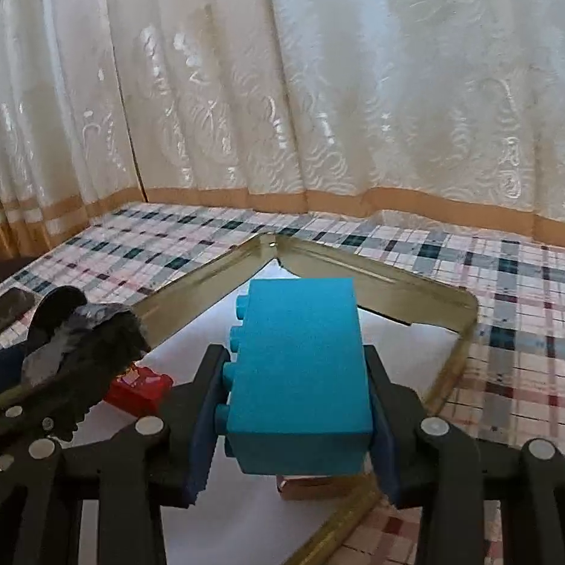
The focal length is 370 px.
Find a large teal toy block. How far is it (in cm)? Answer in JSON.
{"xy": [296, 414], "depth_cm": 8.8}
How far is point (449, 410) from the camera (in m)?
0.202
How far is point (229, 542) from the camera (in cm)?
14.3
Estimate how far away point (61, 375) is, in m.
0.121
